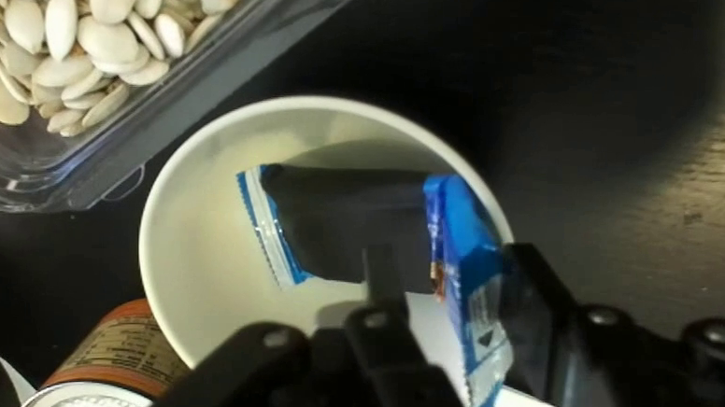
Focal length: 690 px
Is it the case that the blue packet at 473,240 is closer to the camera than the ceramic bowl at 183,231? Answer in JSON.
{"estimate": true}
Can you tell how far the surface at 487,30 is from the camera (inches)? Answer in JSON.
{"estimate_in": 9.1}
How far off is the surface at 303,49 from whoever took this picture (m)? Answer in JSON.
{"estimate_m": 0.245}
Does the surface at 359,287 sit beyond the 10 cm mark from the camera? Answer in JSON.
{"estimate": true}
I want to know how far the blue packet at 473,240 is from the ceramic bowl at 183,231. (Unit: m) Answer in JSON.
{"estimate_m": 0.097}
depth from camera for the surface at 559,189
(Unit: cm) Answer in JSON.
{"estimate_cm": 25.1}
